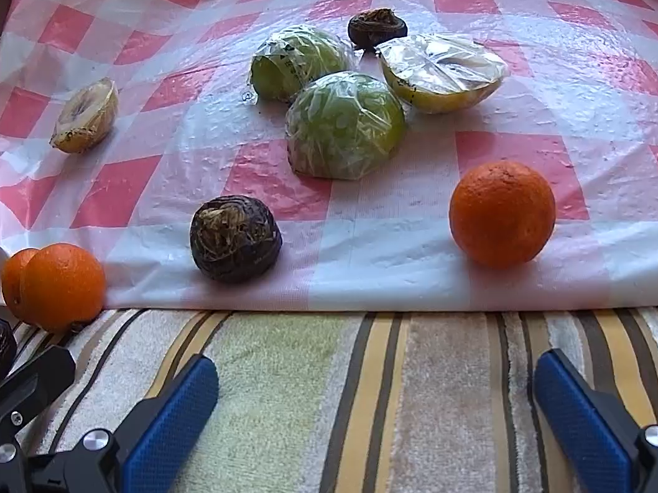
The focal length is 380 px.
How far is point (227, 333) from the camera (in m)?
0.128
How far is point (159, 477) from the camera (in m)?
0.066
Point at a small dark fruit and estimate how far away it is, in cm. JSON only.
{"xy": [235, 239], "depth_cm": 13.8}
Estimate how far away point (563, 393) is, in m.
0.087
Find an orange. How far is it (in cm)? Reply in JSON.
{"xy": [501, 214], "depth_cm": 11.7}
